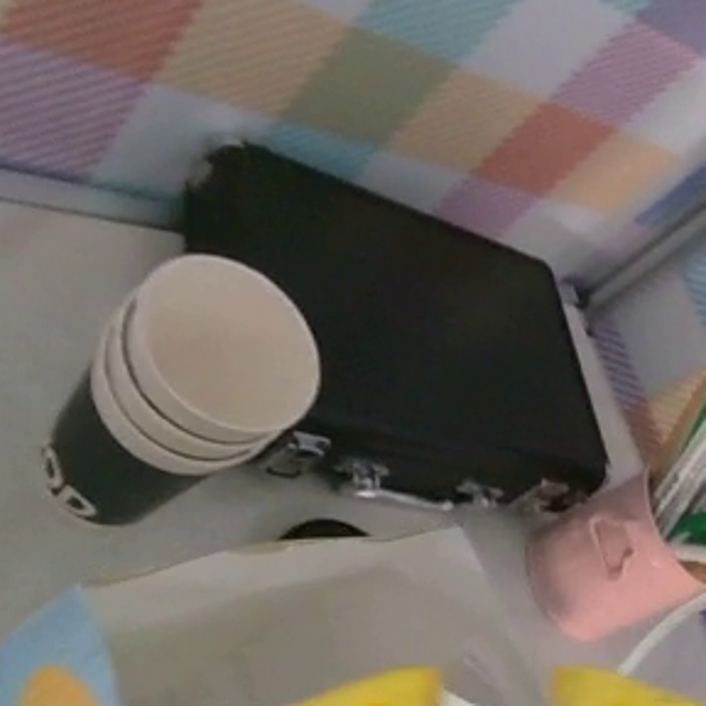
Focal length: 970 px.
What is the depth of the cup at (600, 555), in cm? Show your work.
Physical size ≈ 8.5 cm
Opposite edges: (575, 508), (635, 620)
Apparent size = √((635 − 575)² + (620 − 508)²) = 127 px
Depth = focal length × physical size ÷ apparent size = 970 × 8.5 ÷ 127 = 64.9 cm
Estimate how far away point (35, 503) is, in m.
0.472
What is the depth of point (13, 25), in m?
0.499
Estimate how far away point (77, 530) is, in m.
0.479
